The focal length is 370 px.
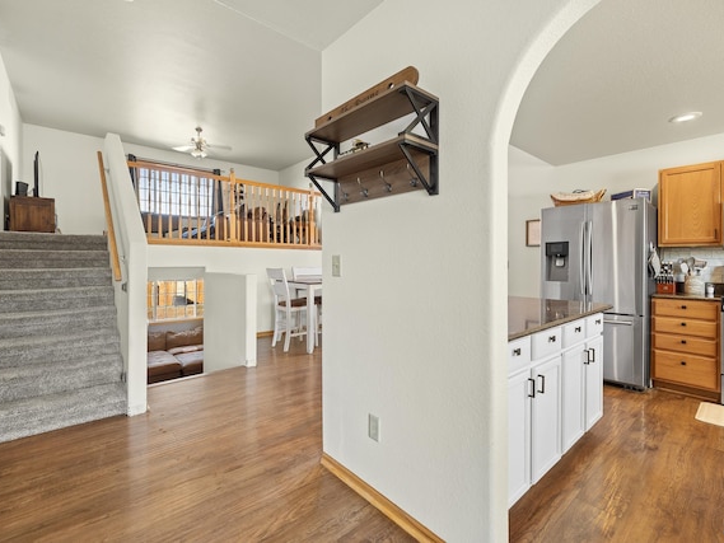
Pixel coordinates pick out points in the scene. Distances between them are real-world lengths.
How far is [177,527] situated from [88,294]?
8.75ft

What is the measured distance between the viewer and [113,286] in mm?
3637

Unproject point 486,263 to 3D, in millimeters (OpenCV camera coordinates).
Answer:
(449, -27, 1312)

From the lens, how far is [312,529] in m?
1.63

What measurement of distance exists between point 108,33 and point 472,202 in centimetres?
392

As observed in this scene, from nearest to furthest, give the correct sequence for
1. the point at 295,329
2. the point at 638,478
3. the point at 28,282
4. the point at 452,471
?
the point at 452,471 → the point at 638,478 → the point at 28,282 → the point at 295,329

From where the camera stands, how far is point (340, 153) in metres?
2.04

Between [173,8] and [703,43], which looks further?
[173,8]

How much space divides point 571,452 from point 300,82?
4481mm

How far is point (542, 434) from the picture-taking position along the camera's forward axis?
189 cm

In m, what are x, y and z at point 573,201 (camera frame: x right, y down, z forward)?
(2.31, -0.76, 3.98)

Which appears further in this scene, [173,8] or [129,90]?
[129,90]

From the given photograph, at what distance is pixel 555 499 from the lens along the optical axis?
1.86 metres

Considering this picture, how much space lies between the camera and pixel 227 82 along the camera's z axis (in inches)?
171

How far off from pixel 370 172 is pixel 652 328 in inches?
138

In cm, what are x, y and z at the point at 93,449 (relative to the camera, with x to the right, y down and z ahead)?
(-170, 113, 236)

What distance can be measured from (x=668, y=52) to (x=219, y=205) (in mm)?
5901

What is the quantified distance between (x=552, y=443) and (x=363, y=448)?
3.41 feet

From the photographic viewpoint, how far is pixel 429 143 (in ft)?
4.71

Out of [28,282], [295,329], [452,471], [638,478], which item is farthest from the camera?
[295,329]

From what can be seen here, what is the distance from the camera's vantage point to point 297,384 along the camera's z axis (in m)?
3.57

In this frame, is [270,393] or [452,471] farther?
[270,393]

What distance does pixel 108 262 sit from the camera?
420 cm
